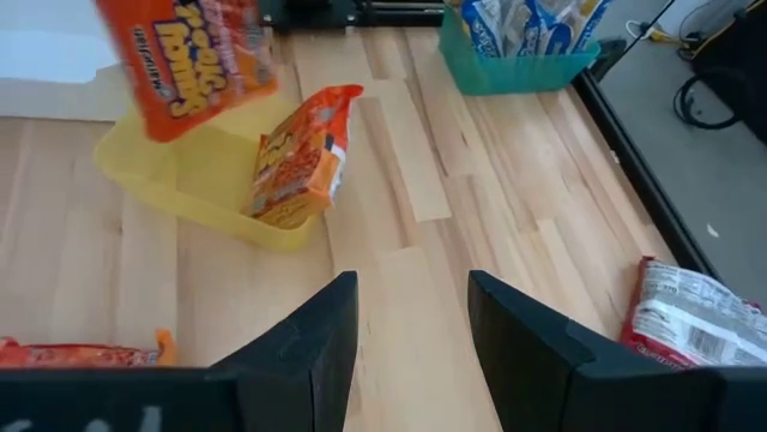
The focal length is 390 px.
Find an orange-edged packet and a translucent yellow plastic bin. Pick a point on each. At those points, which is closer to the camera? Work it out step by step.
Orange-edged packet: pixel (193, 46), depth ≈ 25.7 cm
Translucent yellow plastic bin: pixel (187, 174), depth ≈ 38.8 cm
Comparison: 25.7 < 38.8
Closer to the camera: orange-edged packet
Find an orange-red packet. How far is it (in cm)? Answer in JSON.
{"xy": [302, 151], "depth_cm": 31.2}
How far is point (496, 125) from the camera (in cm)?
49.3
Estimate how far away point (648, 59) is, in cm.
204.7
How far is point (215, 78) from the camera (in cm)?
27.7
